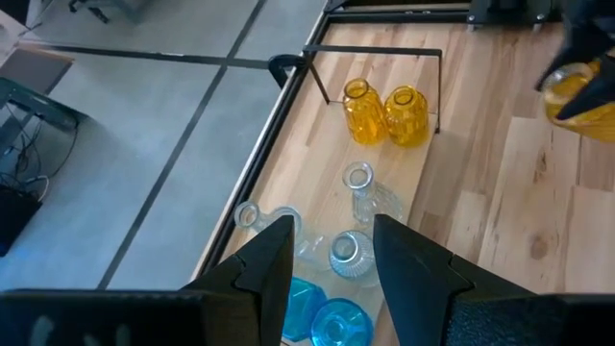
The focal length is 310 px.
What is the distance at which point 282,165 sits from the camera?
0.615 meters

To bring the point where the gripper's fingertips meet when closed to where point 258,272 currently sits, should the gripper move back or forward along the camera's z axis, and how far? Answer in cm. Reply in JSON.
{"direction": "back", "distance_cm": 4.4}

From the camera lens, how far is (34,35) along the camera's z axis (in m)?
3.777

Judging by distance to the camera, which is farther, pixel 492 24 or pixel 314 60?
pixel 314 60

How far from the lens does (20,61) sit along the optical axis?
353.0cm

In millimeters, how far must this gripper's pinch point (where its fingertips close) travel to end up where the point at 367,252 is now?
253

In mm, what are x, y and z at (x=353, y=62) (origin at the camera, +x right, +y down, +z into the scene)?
(94, -241, 665)

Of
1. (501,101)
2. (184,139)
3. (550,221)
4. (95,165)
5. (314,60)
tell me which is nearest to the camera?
(550,221)

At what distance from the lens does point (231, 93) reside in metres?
2.087

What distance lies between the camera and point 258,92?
6.559ft

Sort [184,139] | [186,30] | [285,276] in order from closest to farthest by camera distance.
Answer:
[285,276], [184,139], [186,30]

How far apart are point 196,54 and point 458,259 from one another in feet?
8.895

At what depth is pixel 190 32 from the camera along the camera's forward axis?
2.601 m

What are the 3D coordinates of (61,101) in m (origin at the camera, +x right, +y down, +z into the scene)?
(-2.301, -0.686, 2.849)

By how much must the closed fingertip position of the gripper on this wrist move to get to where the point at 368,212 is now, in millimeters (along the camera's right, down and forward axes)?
(70, 32, 314)

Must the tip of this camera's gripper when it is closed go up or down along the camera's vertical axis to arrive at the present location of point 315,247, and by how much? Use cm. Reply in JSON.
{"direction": "down", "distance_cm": 9.1}

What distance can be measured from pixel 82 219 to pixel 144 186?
1.718ft

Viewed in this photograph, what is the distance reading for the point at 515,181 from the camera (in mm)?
456

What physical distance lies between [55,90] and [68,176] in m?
1.232

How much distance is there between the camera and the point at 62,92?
2.904 metres

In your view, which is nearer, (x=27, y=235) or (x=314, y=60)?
(x=314, y=60)

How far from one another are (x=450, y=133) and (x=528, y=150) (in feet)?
0.380

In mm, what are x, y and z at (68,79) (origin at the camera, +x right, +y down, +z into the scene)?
(-2336, -934, 2985)

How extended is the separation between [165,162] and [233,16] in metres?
1.311

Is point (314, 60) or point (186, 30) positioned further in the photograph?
point (186, 30)

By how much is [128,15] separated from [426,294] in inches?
149.26

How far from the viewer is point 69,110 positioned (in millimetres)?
2534
